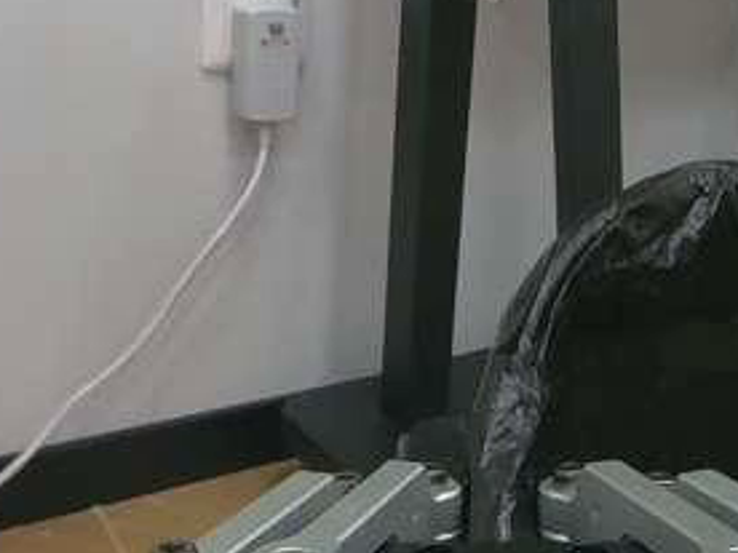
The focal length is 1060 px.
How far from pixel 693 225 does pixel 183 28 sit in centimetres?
59.2

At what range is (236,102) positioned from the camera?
79.9cm

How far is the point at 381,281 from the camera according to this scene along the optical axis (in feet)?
3.092

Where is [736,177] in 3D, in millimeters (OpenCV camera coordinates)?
(91, -25, 255)

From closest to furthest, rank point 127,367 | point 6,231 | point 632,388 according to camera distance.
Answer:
point 632,388 → point 6,231 → point 127,367

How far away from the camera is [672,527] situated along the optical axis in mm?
157

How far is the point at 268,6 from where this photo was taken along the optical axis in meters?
0.794

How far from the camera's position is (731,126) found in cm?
110.5

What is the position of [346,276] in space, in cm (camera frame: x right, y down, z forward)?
(-1.9, -0.1, 92.4)

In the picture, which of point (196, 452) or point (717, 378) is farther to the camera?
point (196, 452)

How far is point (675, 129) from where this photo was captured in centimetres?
106.3

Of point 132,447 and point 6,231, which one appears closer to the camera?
point 6,231

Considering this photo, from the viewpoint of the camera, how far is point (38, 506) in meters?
0.847

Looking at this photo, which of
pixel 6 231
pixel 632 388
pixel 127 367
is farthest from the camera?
pixel 127 367

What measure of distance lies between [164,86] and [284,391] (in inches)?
11.52

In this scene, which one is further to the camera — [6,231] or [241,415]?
[241,415]

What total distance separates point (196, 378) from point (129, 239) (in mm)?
138

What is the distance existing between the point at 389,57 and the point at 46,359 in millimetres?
362

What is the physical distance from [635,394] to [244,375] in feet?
2.186

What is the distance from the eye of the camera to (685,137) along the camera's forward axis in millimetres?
1075

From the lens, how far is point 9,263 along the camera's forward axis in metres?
0.778

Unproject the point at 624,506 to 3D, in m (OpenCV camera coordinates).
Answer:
(0.042, 0.037, 0.171)

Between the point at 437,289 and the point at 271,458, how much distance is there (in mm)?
244
